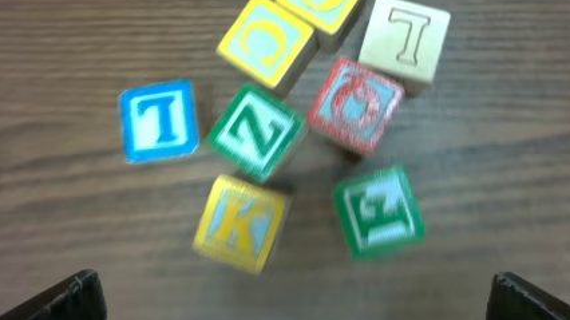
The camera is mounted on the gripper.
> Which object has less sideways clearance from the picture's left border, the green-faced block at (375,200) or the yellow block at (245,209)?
The yellow block.
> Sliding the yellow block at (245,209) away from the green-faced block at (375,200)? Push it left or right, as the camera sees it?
Left.
